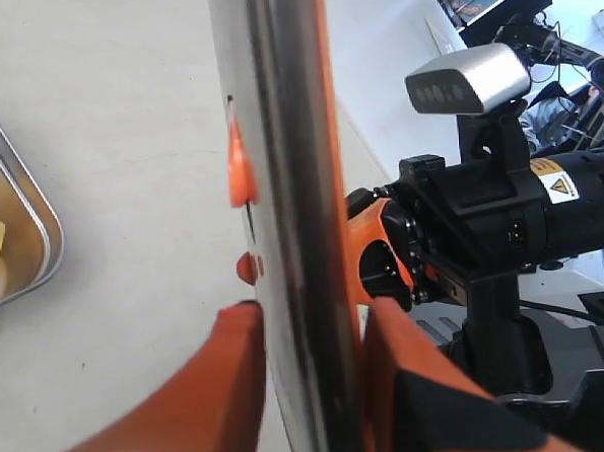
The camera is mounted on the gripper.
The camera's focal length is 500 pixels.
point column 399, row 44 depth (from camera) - 116.5cm
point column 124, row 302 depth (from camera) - 39.3cm
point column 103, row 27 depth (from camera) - 53.6cm
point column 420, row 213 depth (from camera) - 25.5cm
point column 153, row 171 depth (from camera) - 48.4cm
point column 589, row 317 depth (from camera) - 43.2cm
